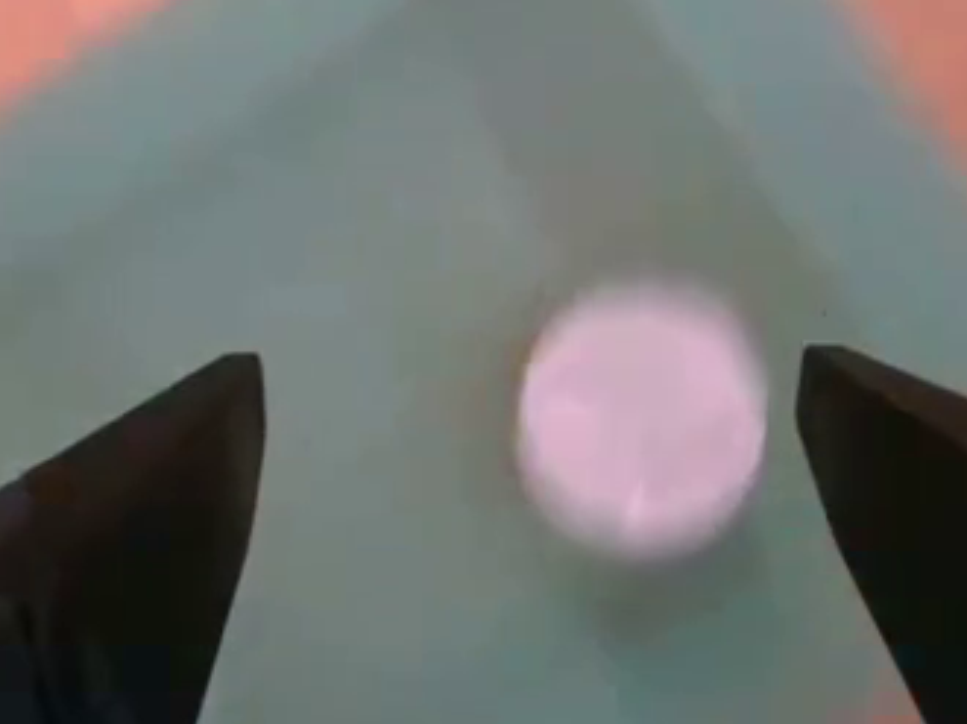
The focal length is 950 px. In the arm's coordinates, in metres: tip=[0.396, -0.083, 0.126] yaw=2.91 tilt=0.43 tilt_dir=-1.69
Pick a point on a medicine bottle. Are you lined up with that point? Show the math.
Medicine bottle: pixel (643, 420)
Where the gripper would land: (525, 361)
Error right in the picture ≈ 0.022 m
Error up in the picture ≈ -0.011 m
Picture right, in the arm's axes = (cos(yaw), sin(yaw)) = (cos(2.91), sin(2.91)) = (-0.973, 0.230)
Picture up, in the arm's axes = (-sin(yaw), cos(yaw)) = (-0.230, -0.973)
Move = error right × picture right + error up × picture up = 0.022 × (-0.973, 0.230) + (-0.011) × (-0.230, -0.973) = (-0.019, 0.016) m
Goal = tip + move = (0.396, -0.083) + (-0.019, 0.016) = (0.377, -0.067) m
Length of the move = √((-0.019)² + 0.016²) = 0.025 m
Lined up (within 0.02 m)? 0.025 ≥ 0.02, so no
